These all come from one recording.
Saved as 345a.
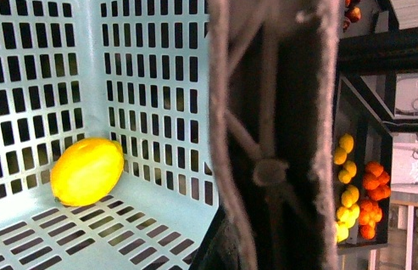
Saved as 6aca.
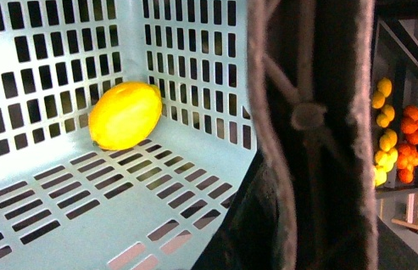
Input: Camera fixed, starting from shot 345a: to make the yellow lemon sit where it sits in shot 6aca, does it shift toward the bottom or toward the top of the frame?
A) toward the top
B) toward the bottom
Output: A
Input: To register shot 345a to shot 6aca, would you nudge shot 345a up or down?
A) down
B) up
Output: B
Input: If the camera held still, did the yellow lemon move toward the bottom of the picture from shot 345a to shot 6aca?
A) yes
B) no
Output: B
